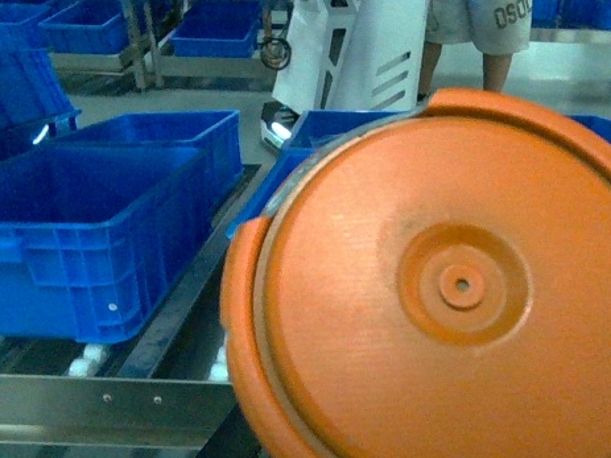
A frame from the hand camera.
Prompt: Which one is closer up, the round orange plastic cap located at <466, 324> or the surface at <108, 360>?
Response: round orange plastic cap located at <466, 324>

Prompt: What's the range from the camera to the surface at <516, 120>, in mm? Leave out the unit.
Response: 67

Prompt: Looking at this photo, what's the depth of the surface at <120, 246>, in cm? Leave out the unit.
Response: 65.8

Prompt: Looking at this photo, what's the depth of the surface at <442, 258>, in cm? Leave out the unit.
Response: 7.0

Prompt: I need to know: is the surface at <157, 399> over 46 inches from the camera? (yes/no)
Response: no

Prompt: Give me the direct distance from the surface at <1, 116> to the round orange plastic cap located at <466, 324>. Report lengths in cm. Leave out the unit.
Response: 131.7

